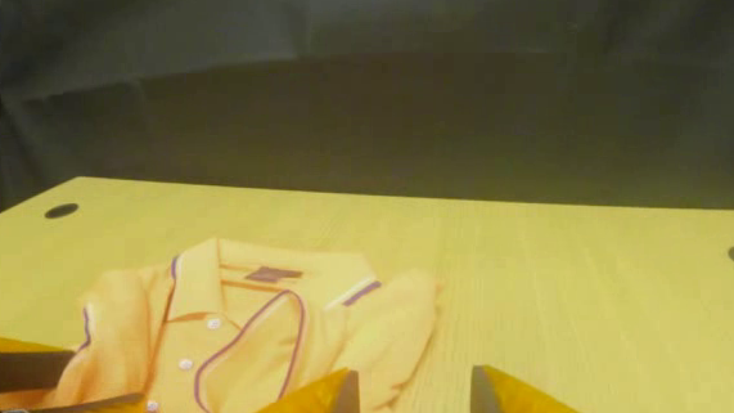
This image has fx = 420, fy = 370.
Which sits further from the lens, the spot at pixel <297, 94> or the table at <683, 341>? The spot at pixel <297, 94>, I'd say.
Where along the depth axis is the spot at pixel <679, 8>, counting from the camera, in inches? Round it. Maybe 13 inches.
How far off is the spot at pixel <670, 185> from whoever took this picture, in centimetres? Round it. 43 centimetres.
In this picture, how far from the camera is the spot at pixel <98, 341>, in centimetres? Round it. 19 centimetres or so.
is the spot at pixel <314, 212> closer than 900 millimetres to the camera yes
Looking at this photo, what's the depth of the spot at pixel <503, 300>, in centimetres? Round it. Looks like 30 centimetres.
